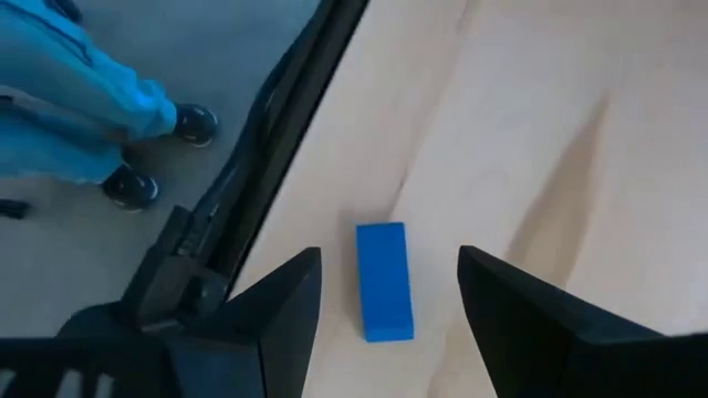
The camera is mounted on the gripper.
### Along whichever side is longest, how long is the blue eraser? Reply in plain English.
0.049 m.

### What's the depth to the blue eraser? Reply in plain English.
I'd say 0.152 m.

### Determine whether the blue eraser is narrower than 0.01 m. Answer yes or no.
no

